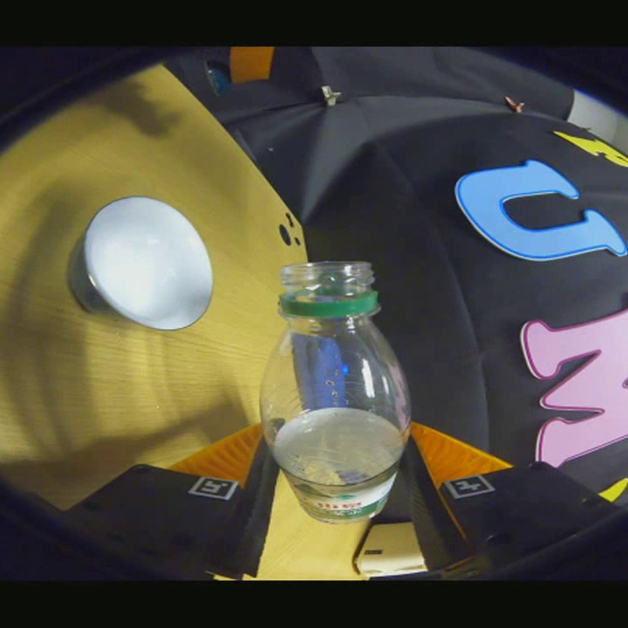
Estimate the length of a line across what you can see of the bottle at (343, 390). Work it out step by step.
Real size: about 5.9 cm
Endpoints: (260, 397), (406, 386)
Apparent size = sqrt((406 - 260)^2 + (397 - 386)^2) = 146 px
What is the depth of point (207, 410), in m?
0.162
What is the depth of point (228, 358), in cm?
20.5
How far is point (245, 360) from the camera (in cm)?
23.0
